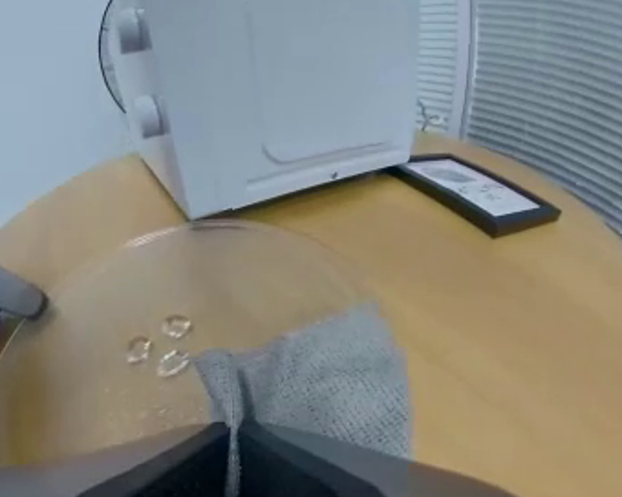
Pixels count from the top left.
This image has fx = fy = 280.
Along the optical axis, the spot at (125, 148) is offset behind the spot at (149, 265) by 1039 mm.
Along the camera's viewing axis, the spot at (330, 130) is 279 mm out.
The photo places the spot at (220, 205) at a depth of 243 mm.
